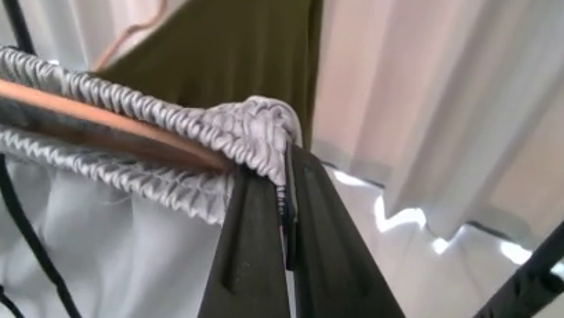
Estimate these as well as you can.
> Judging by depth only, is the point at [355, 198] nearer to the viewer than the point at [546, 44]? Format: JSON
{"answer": false}
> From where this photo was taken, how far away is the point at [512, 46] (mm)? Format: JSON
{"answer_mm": 997}
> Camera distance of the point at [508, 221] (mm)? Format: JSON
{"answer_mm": 1333}
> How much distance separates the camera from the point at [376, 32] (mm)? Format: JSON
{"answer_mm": 1139}
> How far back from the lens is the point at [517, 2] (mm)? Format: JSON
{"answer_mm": 945}
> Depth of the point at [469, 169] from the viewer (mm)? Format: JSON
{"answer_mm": 1200}
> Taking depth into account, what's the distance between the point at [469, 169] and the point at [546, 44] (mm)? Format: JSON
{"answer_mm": 356}
